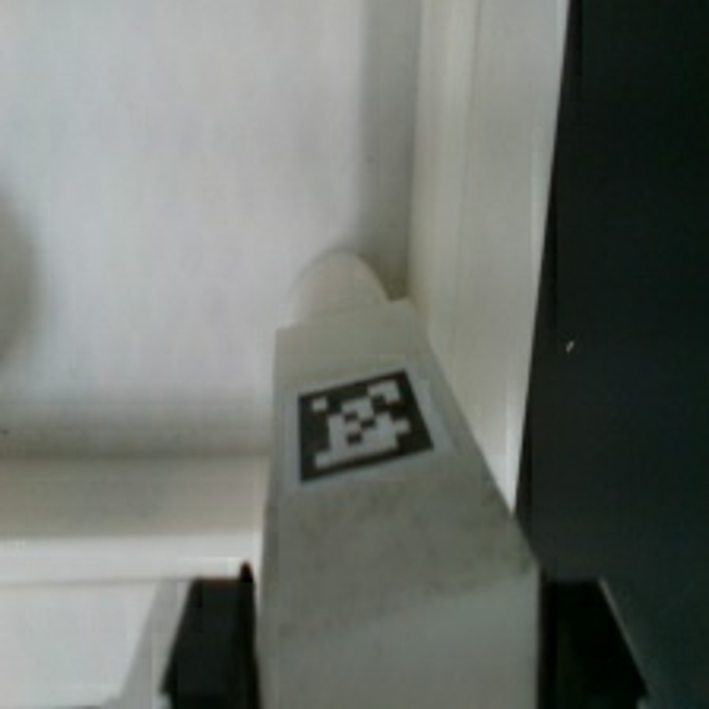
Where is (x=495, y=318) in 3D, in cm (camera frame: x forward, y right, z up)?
(12.3, 3.3, 0.4)

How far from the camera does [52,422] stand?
0.14 metres

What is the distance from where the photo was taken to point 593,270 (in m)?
0.16

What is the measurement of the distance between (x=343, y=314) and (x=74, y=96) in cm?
7.5

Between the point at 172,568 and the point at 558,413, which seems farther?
the point at 558,413

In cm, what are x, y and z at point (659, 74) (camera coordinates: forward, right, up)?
(14.8, 8.8, 4.5)

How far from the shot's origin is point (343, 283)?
13.7cm

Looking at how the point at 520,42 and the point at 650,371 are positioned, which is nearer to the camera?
the point at 520,42

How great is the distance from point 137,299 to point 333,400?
7.4 cm

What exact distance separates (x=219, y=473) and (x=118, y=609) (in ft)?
0.10

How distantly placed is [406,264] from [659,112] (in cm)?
8.1

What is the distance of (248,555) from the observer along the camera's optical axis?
128 mm

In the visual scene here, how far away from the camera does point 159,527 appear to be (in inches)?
4.90

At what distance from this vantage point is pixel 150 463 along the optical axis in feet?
0.47

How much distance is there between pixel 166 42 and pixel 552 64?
93 mm

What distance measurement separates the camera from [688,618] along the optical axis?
0.19 metres

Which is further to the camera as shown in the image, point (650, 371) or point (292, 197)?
point (650, 371)

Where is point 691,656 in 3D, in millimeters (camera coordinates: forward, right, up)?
(194, 129, -67)

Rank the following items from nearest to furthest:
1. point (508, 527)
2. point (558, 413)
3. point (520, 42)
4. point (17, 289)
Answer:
point (508, 527) → point (520, 42) → point (17, 289) → point (558, 413)

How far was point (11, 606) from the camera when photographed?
0.12 m

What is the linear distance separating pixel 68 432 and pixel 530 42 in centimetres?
13.3

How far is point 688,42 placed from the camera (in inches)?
5.79

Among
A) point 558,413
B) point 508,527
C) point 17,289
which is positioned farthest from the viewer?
point 558,413
